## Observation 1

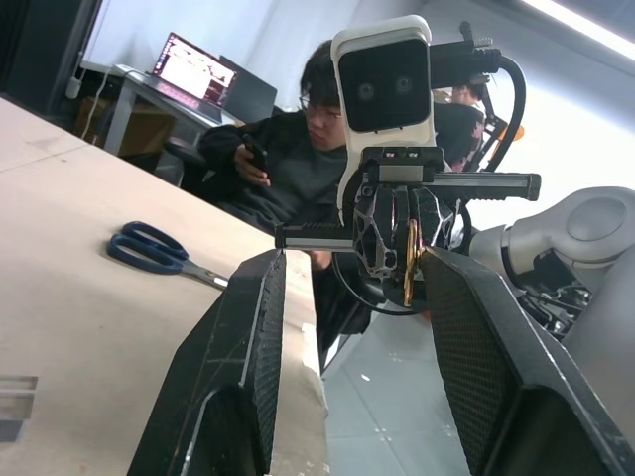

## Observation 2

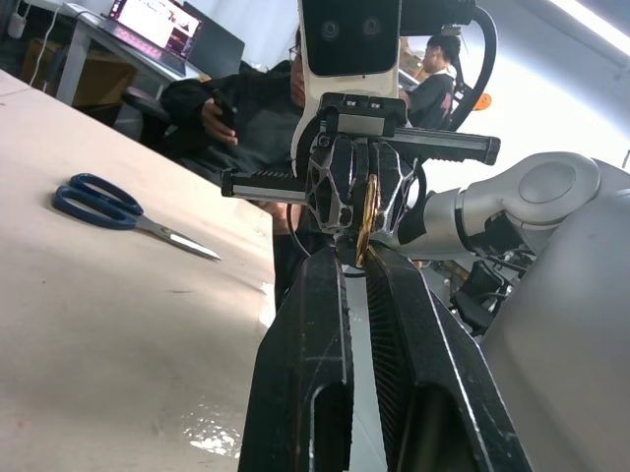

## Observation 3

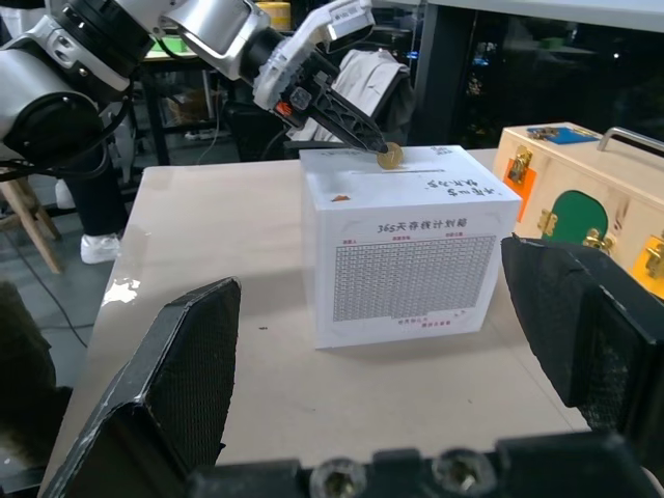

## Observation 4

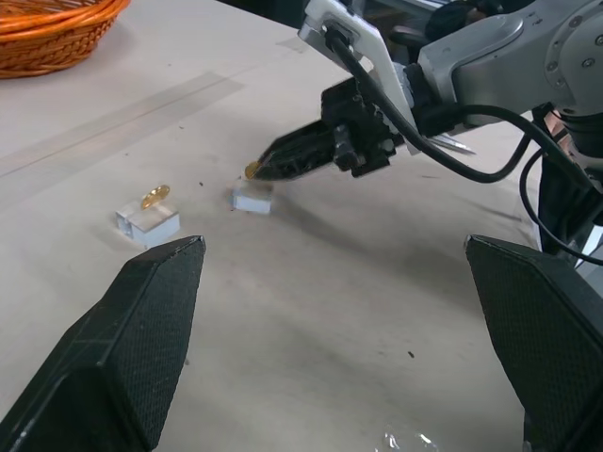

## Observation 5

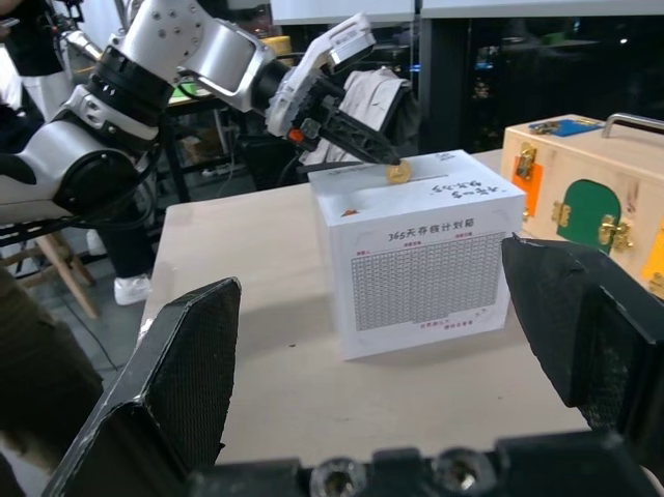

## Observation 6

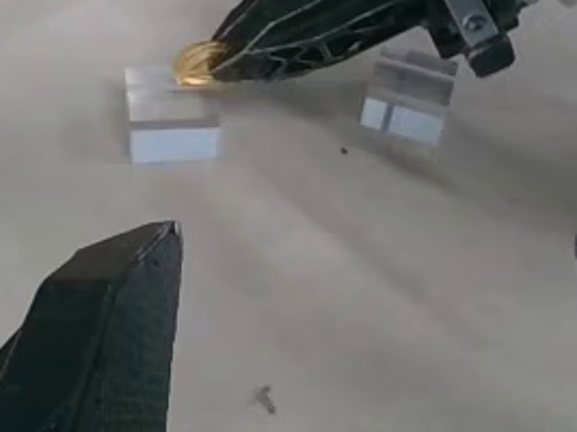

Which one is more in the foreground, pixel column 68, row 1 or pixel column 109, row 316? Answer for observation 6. pixel column 109, row 316
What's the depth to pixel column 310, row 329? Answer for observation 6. about 24.1 cm
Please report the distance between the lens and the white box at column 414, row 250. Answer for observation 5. about 33.5 cm
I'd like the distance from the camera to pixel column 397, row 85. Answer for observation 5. about 128.8 cm
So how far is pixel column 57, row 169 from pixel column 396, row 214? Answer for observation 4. about 27.5 cm
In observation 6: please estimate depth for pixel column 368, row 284 about 25.5 cm
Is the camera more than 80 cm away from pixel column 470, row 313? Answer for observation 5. no
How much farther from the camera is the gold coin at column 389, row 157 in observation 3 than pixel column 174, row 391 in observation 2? 8.7 cm
